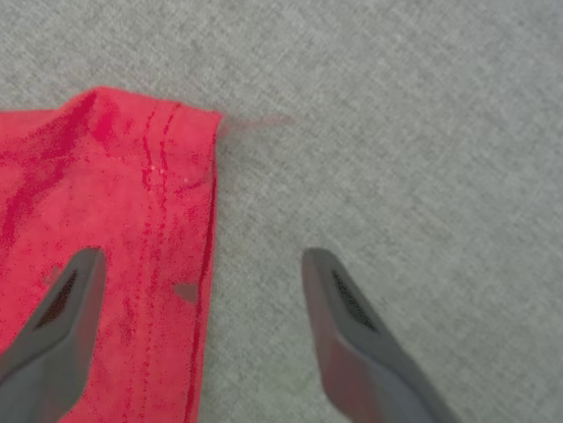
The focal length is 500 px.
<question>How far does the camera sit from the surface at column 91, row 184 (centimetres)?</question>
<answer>I'd say 13.6 cm.</answer>
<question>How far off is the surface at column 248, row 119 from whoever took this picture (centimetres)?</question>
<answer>About 14.8 cm from the camera.</answer>
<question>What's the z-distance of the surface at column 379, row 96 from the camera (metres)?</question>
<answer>I'd estimate 0.158 m.</answer>
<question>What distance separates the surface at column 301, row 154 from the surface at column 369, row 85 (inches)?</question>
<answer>Straight line: 1.2 in.</answer>
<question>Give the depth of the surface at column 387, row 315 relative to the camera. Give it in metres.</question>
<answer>It's about 0.158 m away.</answer>
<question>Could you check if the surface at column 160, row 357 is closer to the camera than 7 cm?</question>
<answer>no</answer>
